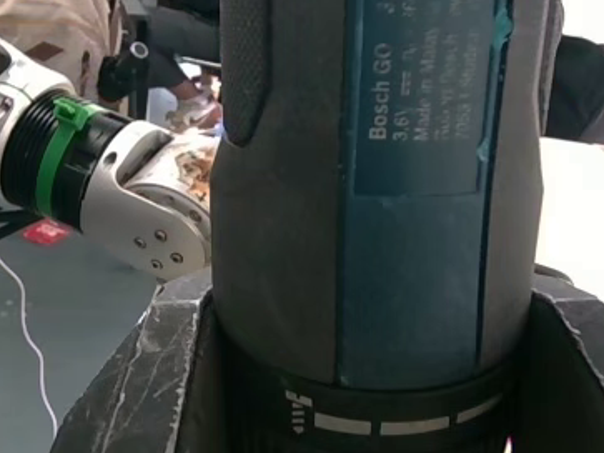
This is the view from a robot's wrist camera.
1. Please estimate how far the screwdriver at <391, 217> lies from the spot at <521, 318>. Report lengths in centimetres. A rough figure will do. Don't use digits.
two centimetres
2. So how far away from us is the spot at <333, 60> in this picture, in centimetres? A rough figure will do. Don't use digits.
six centimetres
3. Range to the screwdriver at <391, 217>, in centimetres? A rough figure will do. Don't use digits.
six centimetres
